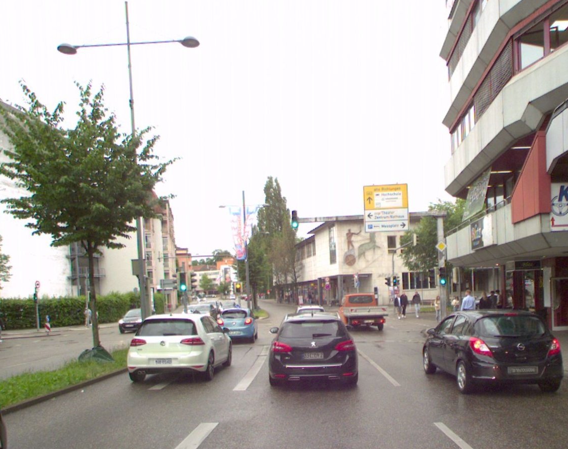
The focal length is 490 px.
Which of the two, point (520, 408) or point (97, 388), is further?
point (97, 388)

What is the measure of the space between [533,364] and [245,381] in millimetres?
5563

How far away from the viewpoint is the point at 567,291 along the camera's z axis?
18357mm

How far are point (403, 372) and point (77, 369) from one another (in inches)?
307

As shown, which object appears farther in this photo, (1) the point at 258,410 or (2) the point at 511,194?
(2) the point at 511,194

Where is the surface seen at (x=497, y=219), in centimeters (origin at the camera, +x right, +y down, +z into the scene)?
(737, -15, 1661)

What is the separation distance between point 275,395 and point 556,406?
4577 millimetres

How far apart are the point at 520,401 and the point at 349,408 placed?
275 cm

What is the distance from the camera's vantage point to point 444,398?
295 inches

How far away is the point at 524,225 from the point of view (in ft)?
45.7

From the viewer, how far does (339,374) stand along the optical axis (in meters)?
8.55

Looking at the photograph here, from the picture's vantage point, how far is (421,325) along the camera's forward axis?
87.3ft

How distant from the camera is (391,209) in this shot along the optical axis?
75.5 ft

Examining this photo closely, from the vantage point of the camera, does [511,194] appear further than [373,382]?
Yes

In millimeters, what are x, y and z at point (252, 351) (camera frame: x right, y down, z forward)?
(-1094, 4353, 16576)

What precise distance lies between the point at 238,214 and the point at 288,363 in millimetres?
38203

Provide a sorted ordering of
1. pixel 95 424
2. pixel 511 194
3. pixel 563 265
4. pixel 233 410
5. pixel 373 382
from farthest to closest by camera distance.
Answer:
1. pixel 563 265
2. pixel 511 194
3. pixel 373 382
4. pixel 233 410
5. pixel 95 424

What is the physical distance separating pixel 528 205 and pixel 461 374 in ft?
23.8

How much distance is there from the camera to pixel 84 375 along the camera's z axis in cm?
1045

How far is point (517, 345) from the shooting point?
7.54m

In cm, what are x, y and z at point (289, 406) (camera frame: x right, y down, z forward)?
(8, 280, 727)

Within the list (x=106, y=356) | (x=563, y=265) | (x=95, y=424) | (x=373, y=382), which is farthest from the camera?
(x=563, y=265)

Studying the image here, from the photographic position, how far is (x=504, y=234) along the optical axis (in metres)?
15.8
